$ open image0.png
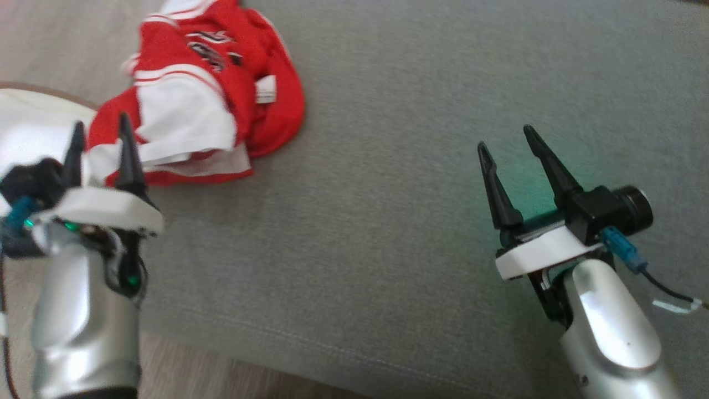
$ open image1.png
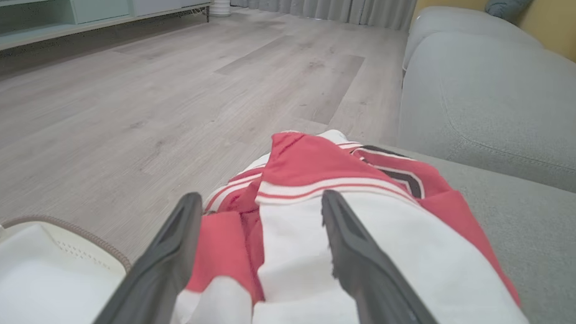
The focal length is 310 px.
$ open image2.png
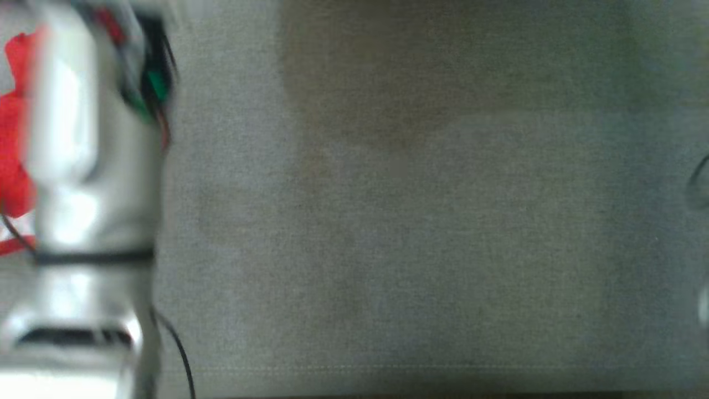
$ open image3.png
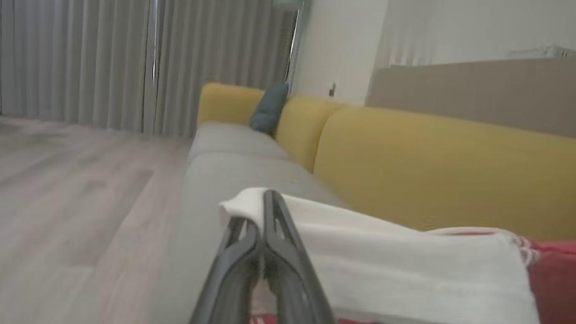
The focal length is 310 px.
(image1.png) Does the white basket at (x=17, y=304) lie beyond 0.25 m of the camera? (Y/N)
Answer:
Y
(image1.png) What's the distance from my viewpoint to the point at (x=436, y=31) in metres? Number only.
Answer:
1.448
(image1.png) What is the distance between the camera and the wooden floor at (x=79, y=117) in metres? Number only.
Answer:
1.110
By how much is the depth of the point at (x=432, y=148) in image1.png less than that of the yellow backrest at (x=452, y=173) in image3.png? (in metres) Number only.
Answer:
0.125
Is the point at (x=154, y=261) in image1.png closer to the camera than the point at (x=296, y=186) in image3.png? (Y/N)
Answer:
Y
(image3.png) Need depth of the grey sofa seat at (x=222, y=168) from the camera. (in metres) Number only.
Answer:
1.123
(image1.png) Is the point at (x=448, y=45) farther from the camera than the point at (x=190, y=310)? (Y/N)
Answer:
Y
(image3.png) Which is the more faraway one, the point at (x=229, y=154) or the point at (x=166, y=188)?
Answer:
point at (x=166, y=188)
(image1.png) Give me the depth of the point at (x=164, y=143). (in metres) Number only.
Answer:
1.030
